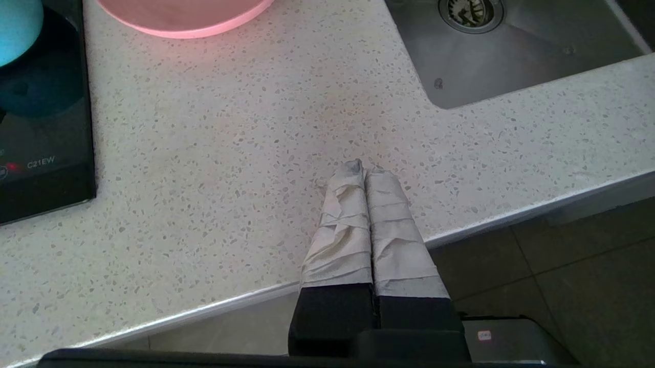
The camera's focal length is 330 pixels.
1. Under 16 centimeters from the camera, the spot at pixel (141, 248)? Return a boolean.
False
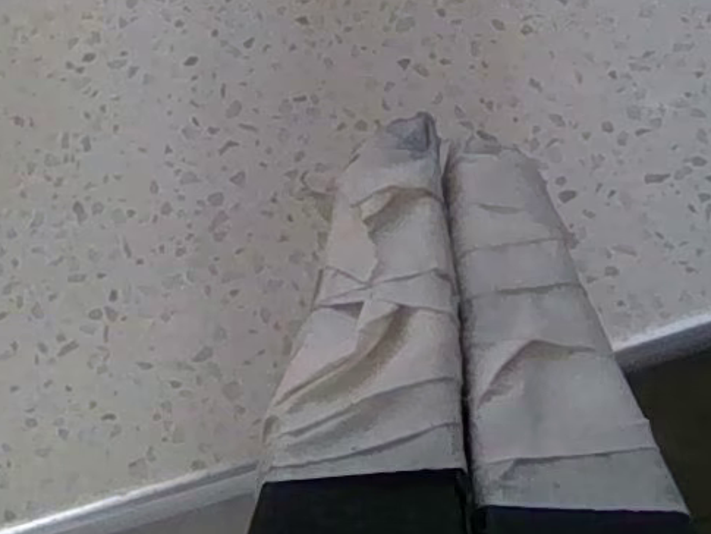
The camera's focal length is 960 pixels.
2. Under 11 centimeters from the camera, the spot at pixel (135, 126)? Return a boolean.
False
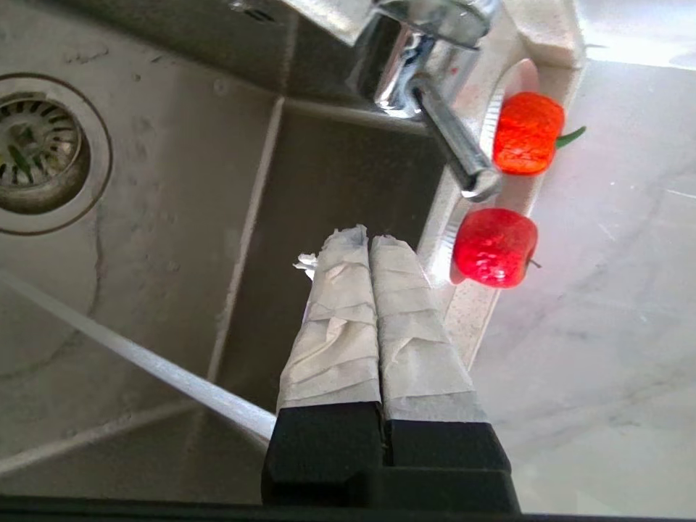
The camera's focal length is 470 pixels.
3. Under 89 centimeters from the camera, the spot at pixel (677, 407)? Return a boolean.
True
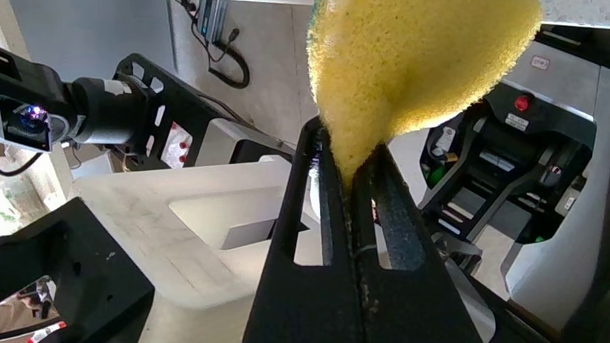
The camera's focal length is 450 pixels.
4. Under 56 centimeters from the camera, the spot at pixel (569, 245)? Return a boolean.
False
